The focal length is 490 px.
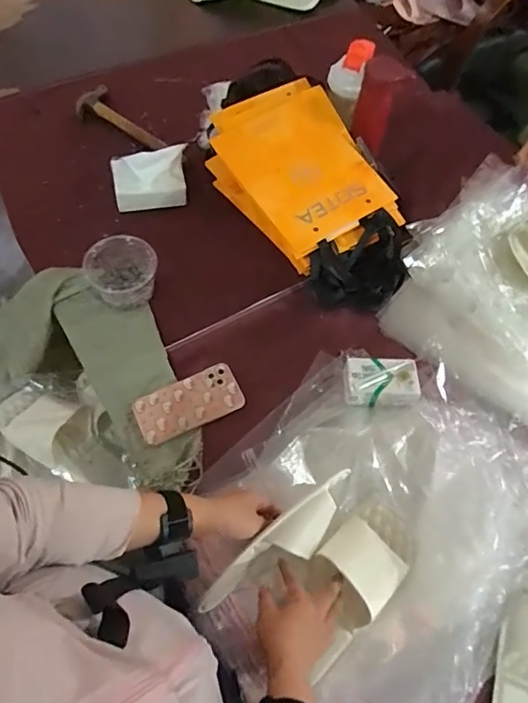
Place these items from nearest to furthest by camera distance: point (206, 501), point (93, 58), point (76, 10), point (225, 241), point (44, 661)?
point (44, 661) < point (206, 501) < point (225, 241) < point (76, 10) < point (93, 58)

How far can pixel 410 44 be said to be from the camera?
148.2cm

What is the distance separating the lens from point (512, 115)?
1852 millimetres

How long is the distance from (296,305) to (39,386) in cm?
47.3

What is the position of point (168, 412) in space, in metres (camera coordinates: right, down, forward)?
(-0.145, 0.092, 0.734)

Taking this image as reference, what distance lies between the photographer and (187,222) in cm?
89.4

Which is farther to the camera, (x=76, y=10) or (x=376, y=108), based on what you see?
(x=76, y=10)

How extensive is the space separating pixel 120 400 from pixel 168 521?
0.295 metres

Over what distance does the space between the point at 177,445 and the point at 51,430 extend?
0.210 meters

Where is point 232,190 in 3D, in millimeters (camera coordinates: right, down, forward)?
(-58, -297, 895)

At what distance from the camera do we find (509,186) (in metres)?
0.885

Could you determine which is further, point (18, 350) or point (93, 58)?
point (93, 58)

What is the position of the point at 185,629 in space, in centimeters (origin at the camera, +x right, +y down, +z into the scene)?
(-7.2, 25.6, 44.5)

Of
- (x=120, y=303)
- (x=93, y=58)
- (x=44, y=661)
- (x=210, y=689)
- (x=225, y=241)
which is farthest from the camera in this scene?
(x=93, y=58)

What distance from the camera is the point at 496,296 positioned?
30.61 inches

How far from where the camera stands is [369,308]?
2.680 feet

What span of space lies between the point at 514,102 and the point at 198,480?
73.83 inches

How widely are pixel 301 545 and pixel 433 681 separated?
0.707 feet

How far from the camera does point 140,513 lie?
1.596ft

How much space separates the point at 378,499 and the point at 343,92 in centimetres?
69.4

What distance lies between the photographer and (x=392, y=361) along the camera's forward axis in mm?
750

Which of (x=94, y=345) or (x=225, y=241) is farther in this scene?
(x=225, y=241)

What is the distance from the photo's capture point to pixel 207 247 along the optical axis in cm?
87.6
